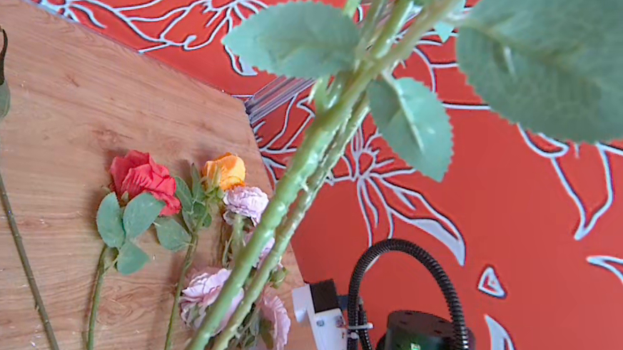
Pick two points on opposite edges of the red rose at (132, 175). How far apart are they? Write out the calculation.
True size ~ 7.7 cm
Opposite edges: (110, 166), (175, 192)
Size in pixels = sqrt((175 - 110)**2 + (192 - 166)**2) = 70 px
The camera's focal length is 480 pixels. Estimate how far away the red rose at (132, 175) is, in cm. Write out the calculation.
Distance = focal length * true size / size in pixels = 480 * 7.7 / 70 = 52.8 cm
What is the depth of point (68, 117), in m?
0.527
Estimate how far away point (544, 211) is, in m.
0.687
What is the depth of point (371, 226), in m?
0.826
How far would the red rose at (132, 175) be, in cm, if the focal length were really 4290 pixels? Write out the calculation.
Distance = focal length * true size / size in pixels = 4290 * 7.7 / 70 = 471.9 cm
